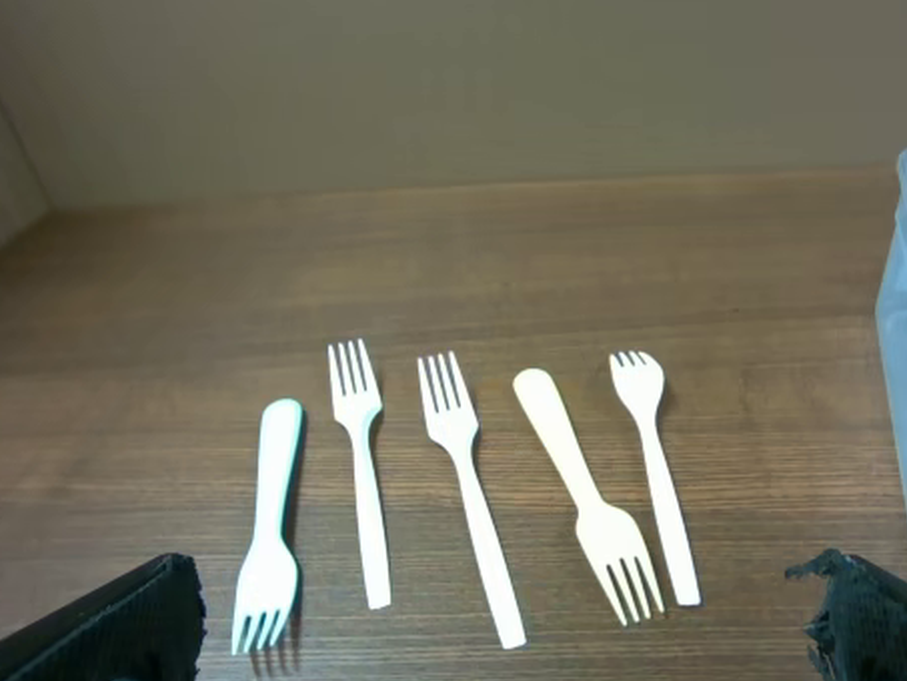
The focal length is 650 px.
1. Should the jaws be shifted right to match up with the pale handle seen at (535,385)? True or false?
True
2. Sideways adjustment for the white fork seen at (357,397)?
9cm to the left
3. How far from the camera would you say the white fork seen at (357,397) is?
38cm
4. How much more forward travel do the fingers need to be level with the pale handle seen at (535,385)?
26cm
